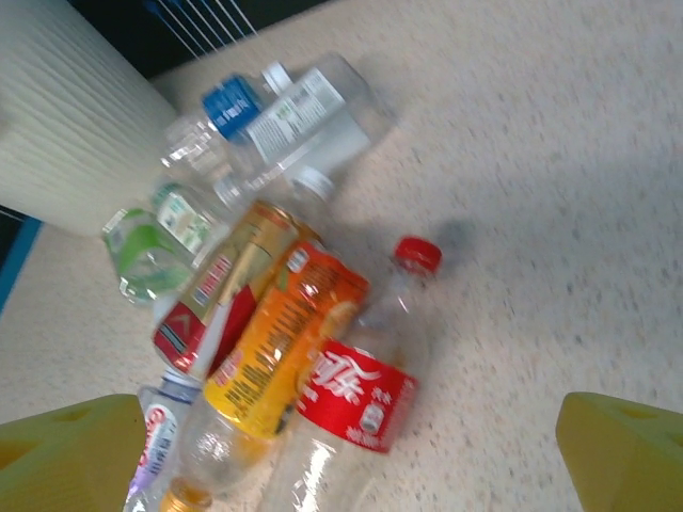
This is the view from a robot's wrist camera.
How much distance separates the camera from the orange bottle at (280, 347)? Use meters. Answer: about 0.263 m
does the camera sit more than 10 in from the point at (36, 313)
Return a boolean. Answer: true
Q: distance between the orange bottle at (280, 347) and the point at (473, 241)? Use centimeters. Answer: about 15.0 cm
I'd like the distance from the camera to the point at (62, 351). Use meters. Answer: about 0.474 m
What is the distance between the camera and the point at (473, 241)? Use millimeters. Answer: about 292 mm
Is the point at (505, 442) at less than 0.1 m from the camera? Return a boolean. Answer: false
